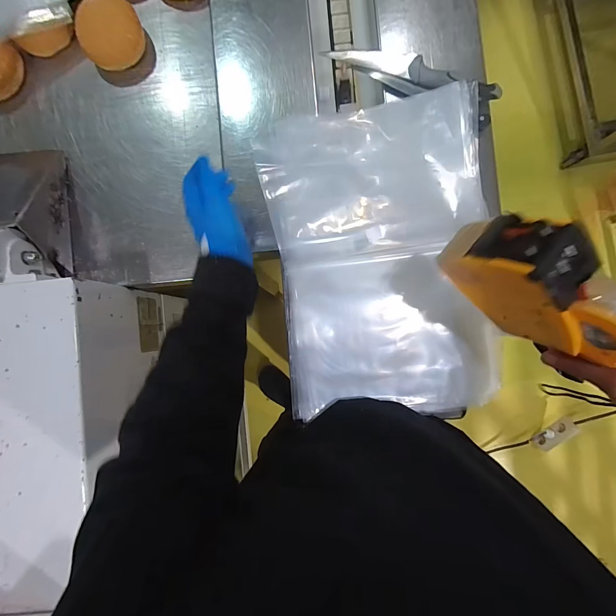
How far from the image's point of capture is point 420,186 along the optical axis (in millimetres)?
441

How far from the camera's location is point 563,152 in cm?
137.1

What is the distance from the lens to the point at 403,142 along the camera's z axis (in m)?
0.45

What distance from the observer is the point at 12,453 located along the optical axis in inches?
16.53

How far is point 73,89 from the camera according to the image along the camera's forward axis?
0.55 m

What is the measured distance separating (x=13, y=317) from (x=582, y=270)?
2.079 feet

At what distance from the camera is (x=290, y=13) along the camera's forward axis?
19.80 inches

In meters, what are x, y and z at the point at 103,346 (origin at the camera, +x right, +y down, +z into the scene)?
(-0.303, 0.058, 0.478)

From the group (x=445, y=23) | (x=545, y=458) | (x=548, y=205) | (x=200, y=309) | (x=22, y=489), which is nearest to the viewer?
(x=200, y=309)

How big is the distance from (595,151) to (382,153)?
131.0 centimetres

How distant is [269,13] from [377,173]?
0.32m

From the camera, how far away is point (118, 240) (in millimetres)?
541

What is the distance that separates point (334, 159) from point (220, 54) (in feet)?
0.87

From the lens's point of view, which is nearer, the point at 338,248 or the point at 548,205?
the point at 338,248

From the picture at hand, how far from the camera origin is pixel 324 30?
1.757 feet

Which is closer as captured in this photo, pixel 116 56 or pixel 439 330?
pixel 439 330

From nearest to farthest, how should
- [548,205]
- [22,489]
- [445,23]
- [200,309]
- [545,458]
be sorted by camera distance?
[200,309] → [22,489] → [445,23] → [545,458] → [548,205]

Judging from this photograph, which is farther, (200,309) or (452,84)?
(452,84)

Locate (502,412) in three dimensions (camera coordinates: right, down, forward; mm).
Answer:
(766, 413, 1267)

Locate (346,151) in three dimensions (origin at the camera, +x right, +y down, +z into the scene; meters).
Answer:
(0.055, -0.225, 0.463)

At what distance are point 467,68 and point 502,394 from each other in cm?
117.4

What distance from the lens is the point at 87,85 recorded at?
54.3 centimetres

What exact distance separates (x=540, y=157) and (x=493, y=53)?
0.53 metres
